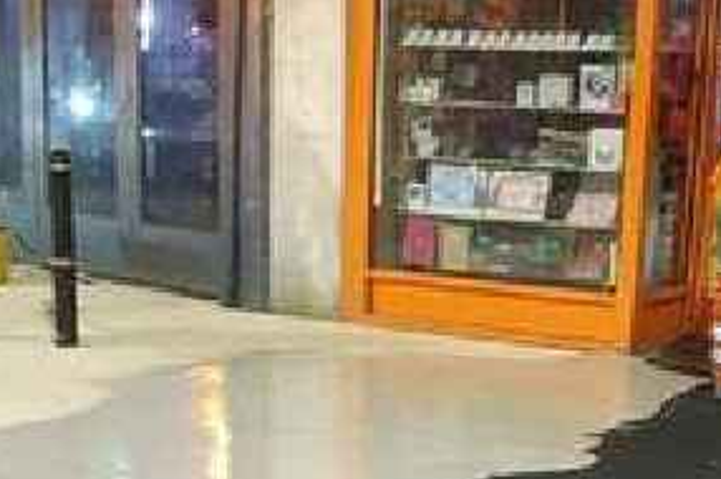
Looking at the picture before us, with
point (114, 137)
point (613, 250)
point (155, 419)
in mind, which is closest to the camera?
point (155, 419)

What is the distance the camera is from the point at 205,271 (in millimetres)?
8857

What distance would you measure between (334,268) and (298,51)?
1263mm

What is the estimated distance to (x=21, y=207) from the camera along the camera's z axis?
32.4ft

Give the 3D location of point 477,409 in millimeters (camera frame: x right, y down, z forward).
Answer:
(537, 776, 6609)

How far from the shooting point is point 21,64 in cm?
962

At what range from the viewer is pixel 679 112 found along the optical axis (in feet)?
25.1

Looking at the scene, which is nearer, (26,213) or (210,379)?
(210,379)

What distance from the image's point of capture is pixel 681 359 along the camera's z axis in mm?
7501

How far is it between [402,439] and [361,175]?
7.36ft

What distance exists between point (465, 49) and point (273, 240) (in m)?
1.60

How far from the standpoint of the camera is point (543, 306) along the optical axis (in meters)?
7.77

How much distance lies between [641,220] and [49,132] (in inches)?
165

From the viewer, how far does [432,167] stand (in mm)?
8136

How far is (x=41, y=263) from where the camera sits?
9.70 m

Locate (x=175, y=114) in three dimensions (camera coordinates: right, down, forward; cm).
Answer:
(-118, -79, 900)

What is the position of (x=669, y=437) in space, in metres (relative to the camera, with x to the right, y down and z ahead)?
(1.33, 0.85, 6.21)

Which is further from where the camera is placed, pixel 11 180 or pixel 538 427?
pixel 11 180

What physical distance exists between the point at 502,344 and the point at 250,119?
1.97 m

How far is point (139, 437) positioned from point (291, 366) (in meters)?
1.33

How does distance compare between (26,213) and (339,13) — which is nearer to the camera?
(339,13)

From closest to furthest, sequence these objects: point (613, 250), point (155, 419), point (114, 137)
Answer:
point (155, 419) < point (613, 250) < point (114, 137)

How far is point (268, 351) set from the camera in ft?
24.8
